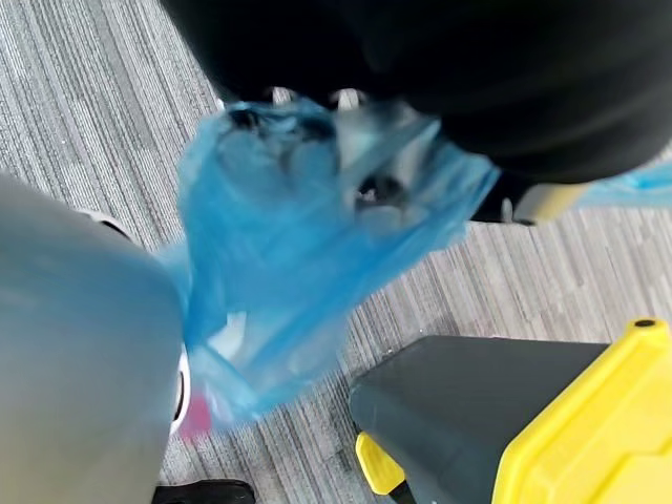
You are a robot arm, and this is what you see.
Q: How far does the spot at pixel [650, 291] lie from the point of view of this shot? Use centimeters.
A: 118.0
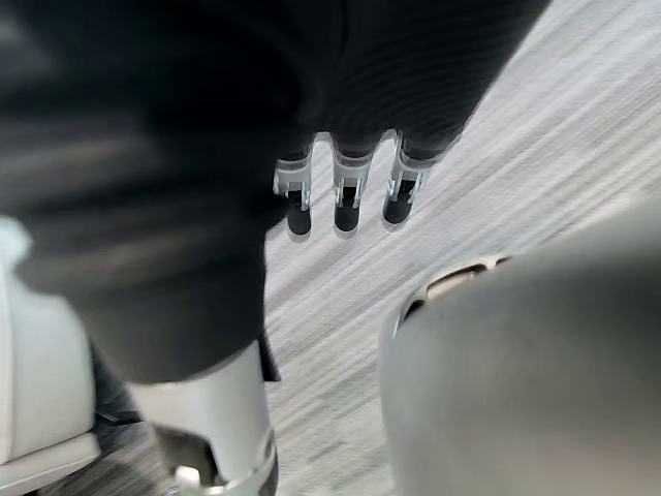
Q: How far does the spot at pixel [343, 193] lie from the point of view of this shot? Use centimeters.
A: 20.6
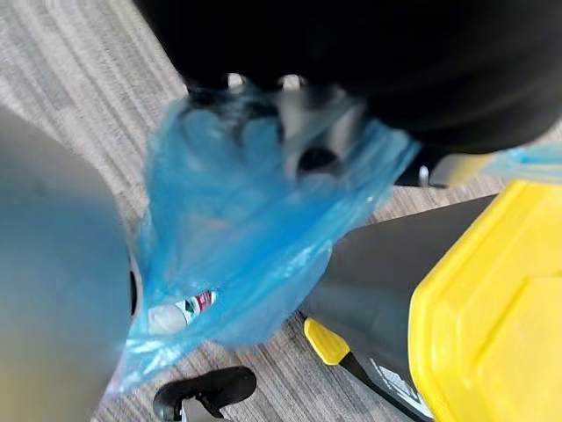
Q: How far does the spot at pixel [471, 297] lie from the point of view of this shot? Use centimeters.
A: 24.4
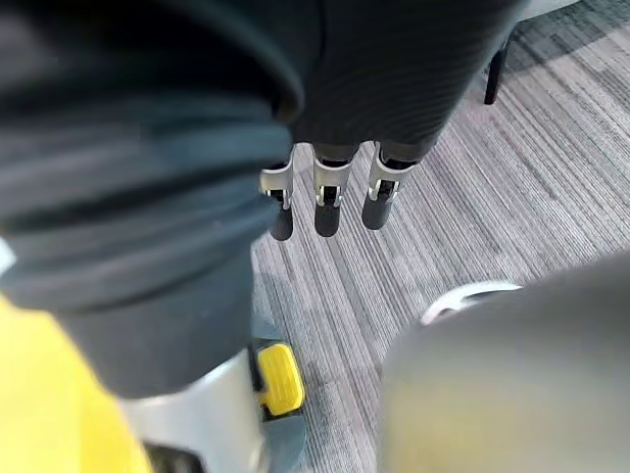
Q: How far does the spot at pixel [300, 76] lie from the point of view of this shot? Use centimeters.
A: 5.8
